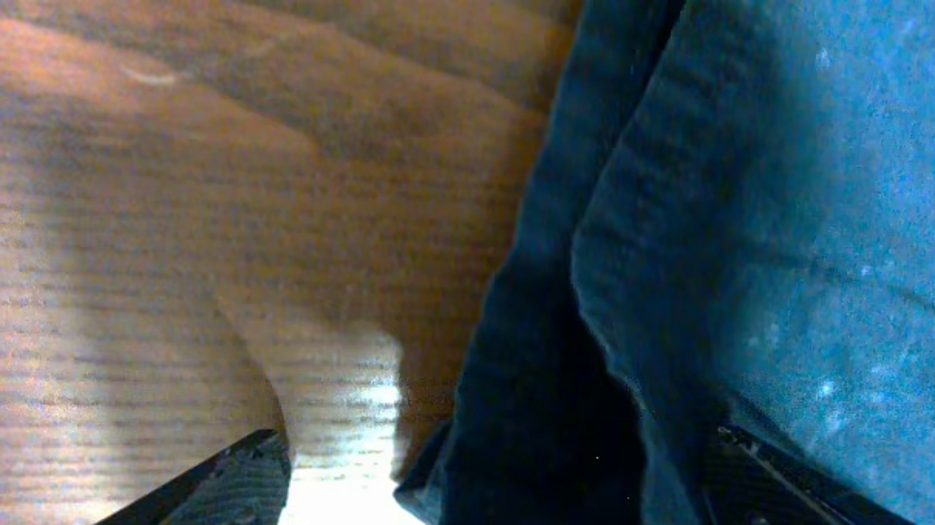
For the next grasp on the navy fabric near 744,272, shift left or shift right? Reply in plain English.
From the hand's current position, the navy fabric near 744,272 is to the right.

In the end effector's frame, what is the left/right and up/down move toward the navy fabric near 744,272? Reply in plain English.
Aligning the claw with the navy fabric near 744,272 in the gripper's frame takes 5.6 centimeters to the right and 2.4 centimeters up.

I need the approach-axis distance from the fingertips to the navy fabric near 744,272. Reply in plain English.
Depth-wise, along the approach, the navy fabric near 744,272 lies in front of the fingers by 3.1 centimeters.

